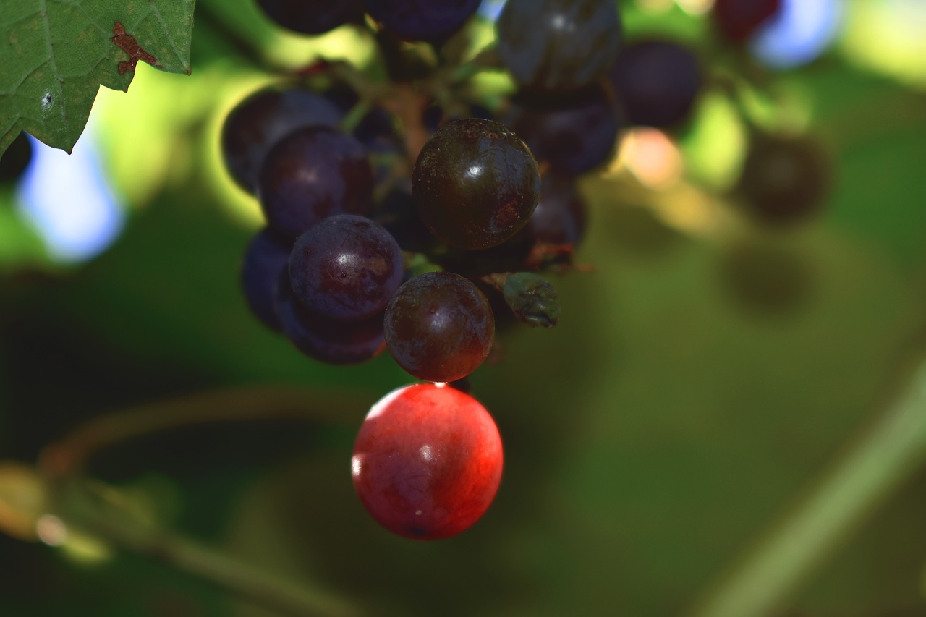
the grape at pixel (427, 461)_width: 17 mm
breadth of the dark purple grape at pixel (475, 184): 14 mm
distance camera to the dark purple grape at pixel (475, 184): 129 mm
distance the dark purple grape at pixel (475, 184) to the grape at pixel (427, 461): 32 mm
